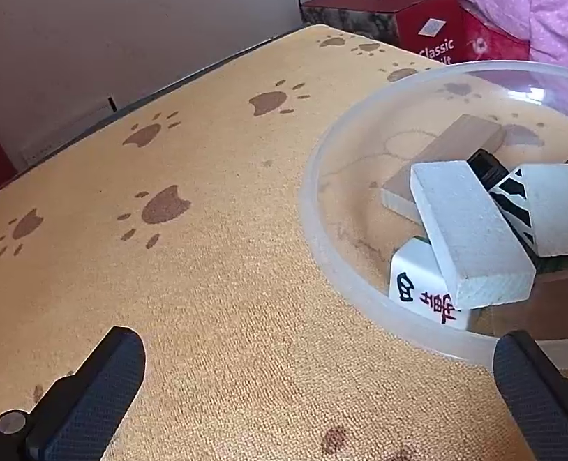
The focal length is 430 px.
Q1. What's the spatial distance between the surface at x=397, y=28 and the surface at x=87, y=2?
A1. 101.8 cm

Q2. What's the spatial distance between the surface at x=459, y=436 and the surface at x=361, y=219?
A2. 13.3 cm

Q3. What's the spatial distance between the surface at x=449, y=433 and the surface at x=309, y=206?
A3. 12.4 cm

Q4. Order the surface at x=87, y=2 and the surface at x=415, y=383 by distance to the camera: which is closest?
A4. the surface at x=415, y=383

